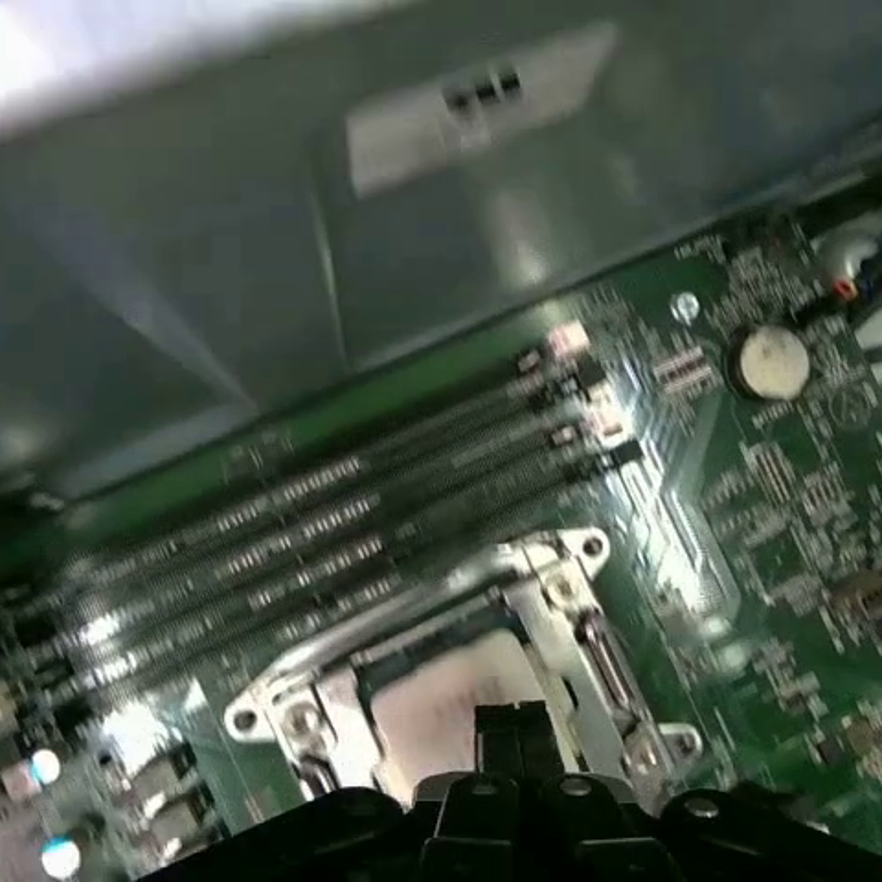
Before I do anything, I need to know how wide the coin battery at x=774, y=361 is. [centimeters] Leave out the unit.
2.2
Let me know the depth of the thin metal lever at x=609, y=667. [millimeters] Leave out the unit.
178
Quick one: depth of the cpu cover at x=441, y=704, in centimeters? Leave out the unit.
17.1
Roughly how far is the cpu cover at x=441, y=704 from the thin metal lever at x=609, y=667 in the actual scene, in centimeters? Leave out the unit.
4.2
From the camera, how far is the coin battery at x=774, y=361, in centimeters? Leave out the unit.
19.4
